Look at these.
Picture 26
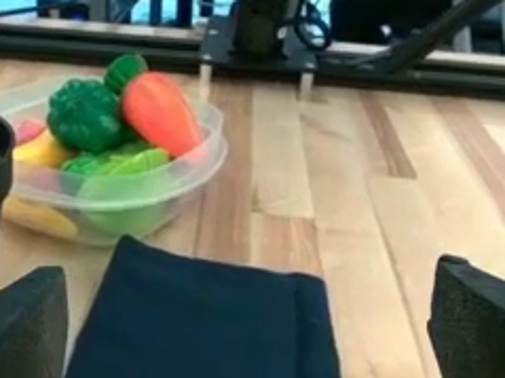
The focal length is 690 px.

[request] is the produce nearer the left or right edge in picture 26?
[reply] Left
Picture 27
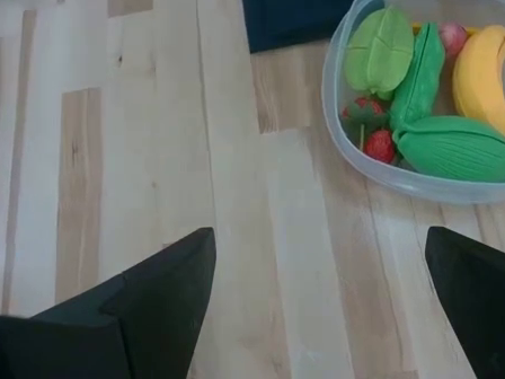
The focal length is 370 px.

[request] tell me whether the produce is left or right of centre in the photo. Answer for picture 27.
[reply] Right
